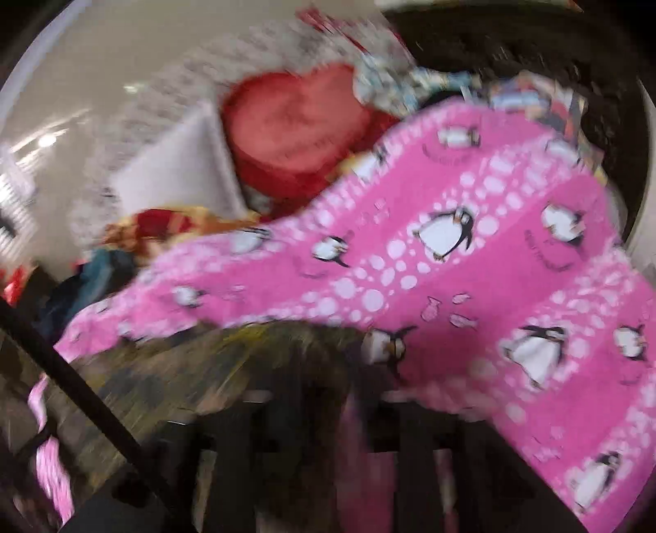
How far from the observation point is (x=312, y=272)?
0.890 ft

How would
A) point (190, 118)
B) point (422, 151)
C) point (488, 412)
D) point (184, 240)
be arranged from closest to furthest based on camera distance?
1. point (488, 412)
2. point (422, 151)
3. point (184, 240)
4. point (190, 118)

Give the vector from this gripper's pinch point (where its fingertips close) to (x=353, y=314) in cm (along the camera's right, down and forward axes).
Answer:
(2.5, -0.8, 8.9)

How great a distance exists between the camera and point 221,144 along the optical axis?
19.87 inches

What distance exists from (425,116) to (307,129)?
27.4cm

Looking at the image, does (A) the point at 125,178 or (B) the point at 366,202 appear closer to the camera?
(B) the point at 366,202

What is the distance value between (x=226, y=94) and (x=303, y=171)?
332 mm

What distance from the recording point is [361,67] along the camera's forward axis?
391 millimetres

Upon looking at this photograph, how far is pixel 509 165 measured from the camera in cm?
16.3

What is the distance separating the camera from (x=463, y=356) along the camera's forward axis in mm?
146

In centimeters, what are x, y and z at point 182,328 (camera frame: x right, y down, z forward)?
(-16.0, 5.3, 25.0)

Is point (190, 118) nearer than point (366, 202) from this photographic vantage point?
No

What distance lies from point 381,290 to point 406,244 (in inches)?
1.89

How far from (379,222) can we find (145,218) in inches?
19.52

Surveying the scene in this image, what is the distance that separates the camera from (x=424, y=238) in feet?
0.67

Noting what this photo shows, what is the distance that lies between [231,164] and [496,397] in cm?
63.7

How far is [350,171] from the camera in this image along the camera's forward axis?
0.30 meters

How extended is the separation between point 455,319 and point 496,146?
0.18 metres

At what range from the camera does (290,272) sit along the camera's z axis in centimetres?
28.1

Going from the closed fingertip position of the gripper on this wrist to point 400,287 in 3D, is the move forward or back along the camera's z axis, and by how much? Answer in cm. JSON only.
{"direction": "forward", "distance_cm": 7.0}

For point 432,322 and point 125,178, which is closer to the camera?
point 432,322

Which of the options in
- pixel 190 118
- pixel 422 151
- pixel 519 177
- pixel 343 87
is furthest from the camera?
pixel 190 118

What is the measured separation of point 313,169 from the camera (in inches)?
17.95

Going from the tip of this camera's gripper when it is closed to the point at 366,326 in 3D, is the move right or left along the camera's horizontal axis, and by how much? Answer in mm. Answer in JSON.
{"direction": "right", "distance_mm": 34}

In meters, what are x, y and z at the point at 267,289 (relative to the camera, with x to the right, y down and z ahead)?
(-0.062, 0.008, 0.276)

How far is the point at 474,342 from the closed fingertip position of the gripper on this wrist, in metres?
0.11

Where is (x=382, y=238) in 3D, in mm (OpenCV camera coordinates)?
(58, -42, 238)
